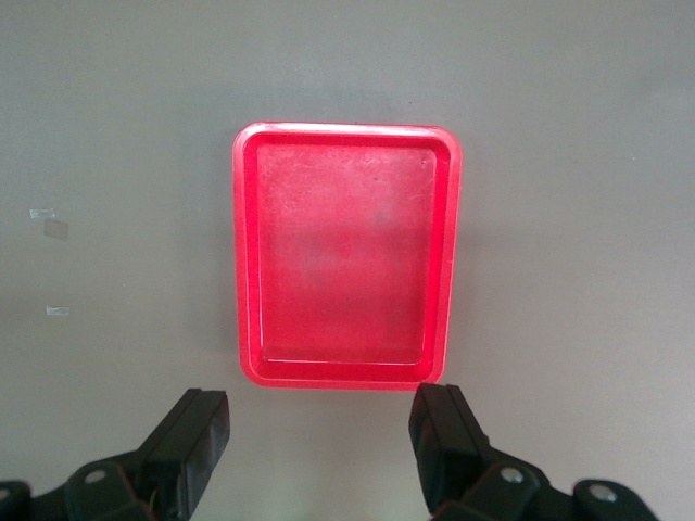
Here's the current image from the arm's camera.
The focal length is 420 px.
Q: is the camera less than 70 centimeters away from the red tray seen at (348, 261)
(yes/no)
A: yes
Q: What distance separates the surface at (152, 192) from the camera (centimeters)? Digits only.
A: 52.3
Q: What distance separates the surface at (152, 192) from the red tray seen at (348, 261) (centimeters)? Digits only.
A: 25.9
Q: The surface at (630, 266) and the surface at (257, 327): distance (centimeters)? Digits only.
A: 49.0
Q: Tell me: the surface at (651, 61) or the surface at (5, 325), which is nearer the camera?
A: surface at (651, 61)
